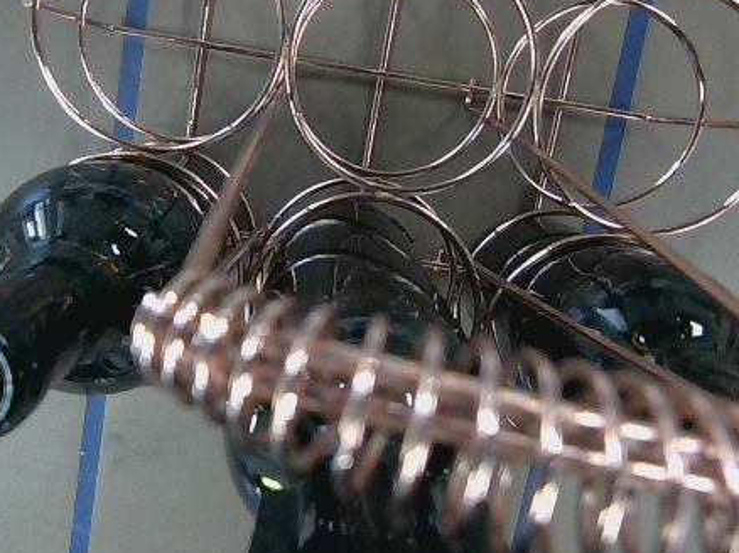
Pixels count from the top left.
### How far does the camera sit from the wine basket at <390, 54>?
37.2 cm

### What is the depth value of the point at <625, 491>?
7.4 cm

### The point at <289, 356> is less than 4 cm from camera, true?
No

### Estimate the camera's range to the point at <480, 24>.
37.1 cm

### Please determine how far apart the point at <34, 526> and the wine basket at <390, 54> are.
31.4 cm

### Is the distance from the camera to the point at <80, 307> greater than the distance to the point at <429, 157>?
No

